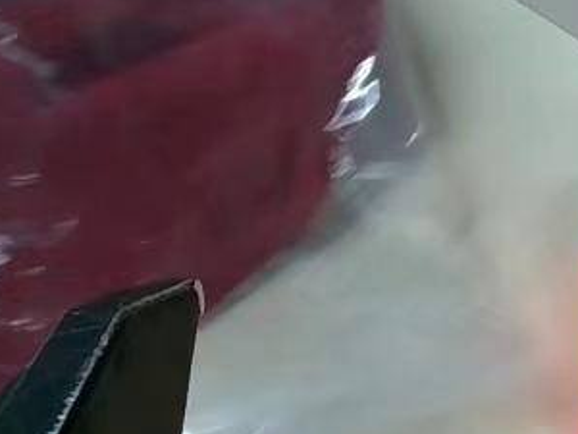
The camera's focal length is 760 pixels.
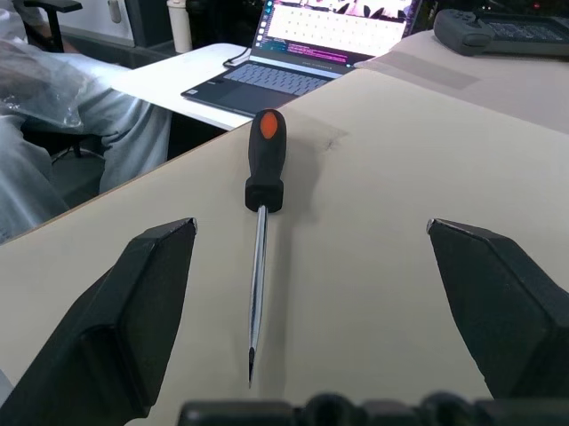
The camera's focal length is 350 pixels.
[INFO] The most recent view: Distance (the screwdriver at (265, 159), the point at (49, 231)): 13.0 cm
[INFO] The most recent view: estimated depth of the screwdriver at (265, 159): 23.0 cm
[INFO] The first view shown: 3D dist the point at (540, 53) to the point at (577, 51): 1.5 cm
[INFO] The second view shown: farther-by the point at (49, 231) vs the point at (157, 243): 11.3 cm
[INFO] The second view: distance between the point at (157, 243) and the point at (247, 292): 9.3 cm
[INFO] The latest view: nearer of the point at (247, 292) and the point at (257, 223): The point at (247, 292)
